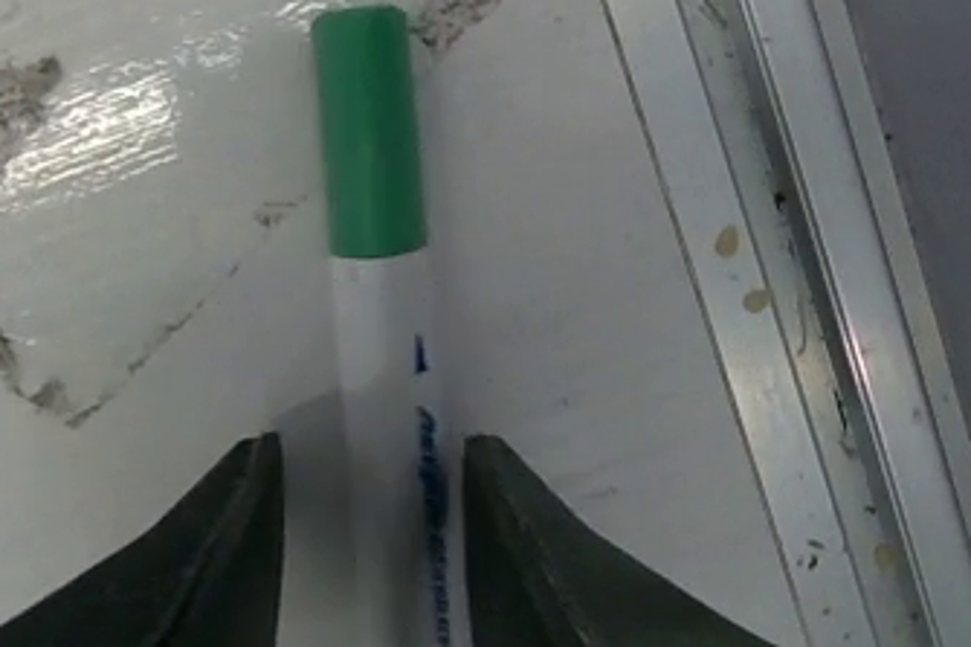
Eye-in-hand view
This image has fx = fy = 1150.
gripper aperture needed for the green cap? (Unit: cm)
Answer:
1.1
What's the depth to the green cap? (Unit: cm)
Answer:
13.7
Length of the green cap? (Unit: cm)
Answer:
3.0
